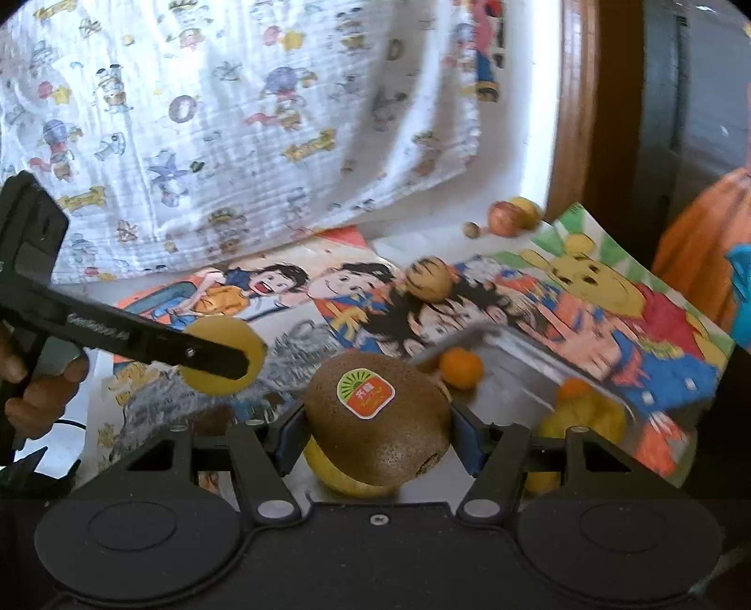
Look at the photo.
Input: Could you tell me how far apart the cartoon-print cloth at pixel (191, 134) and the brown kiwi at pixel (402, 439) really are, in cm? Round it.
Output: about 41 centimeters
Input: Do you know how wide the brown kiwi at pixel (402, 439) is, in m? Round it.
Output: about 0.06 meters
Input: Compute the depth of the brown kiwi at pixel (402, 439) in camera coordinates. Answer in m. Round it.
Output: about 0.11 meters
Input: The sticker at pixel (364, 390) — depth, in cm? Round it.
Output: about 12 centimeters
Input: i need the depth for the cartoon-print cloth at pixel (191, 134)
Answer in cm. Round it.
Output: about 33 centimeters
